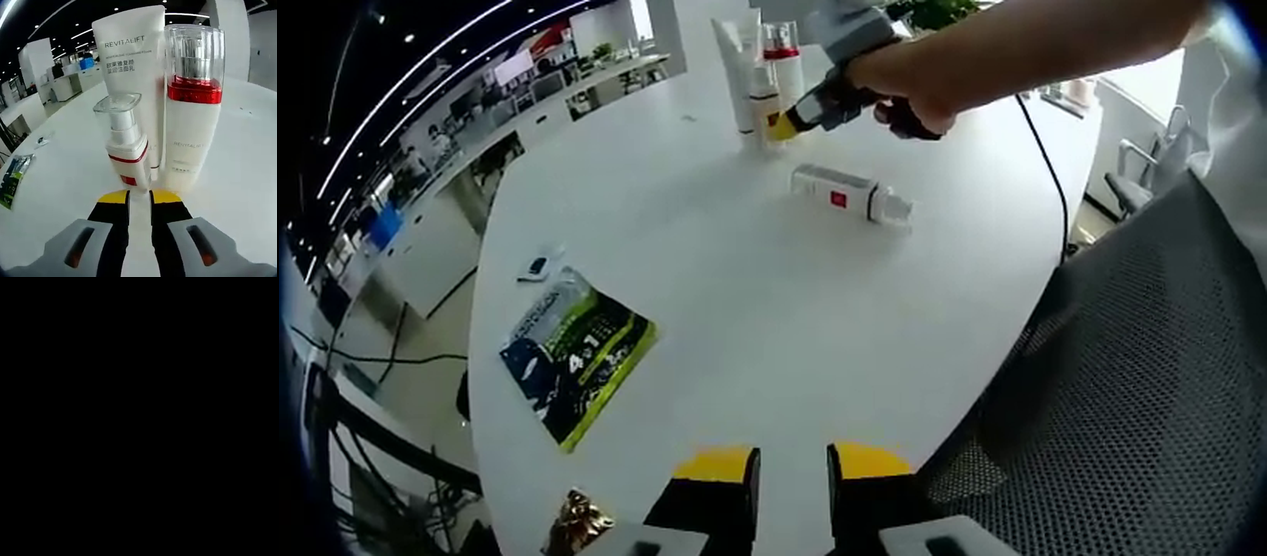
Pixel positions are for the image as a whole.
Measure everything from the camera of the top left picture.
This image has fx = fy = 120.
camera depth of the small pump bottle at (126, 153) - 87 mm
pixel (239, 124)–the white bottle at (192, 109) distance - 259 mm
pixel (213, 87) ↔ the small pump bottle at (126, 153) distance - 73 mm
measured distance the white tube at (134, 68) to pixel (191, 145) - 70 mm
distance pixel (37, 94) to pixel (100, 160) - 1890 mm
the white bottle at (192, 109) depth (from camera) - 71 mm
pixel (213, 87) depth from viewpoint - 61 mm
